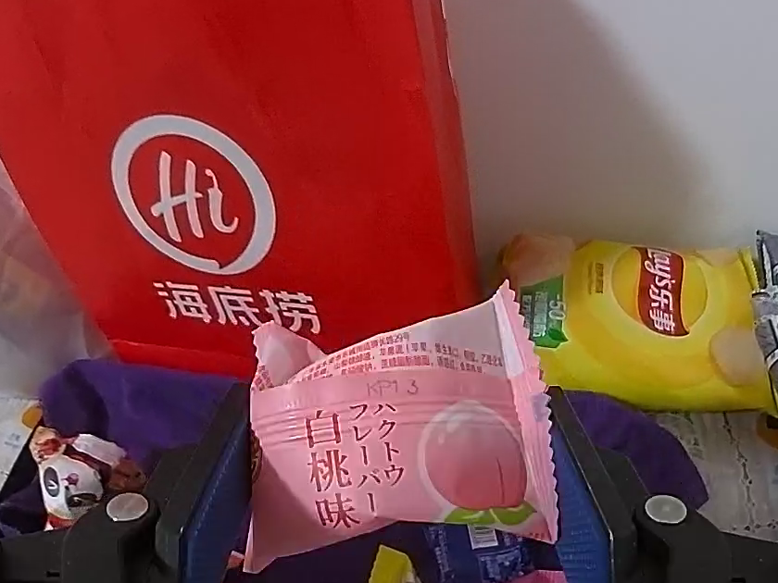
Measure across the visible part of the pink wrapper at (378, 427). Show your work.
Real size ≈ 5.4 cm
Endpoints: (256, 440), (547, 410)
Size in pixels = √((547 - 256)² + (440 - 410)²) = 293 px
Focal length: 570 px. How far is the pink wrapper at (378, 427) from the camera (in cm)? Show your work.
Depth = focal length × real size / size in pixels = 570 × 5.4 / 293 = 10.5 cm
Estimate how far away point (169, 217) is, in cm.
24.7
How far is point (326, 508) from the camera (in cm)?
9.3
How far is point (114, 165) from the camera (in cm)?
23.3
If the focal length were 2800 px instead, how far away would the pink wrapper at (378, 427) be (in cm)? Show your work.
Depth = focal length × real size / size in pixels = 2800 × 5.4 / 293 = 51.6 cm
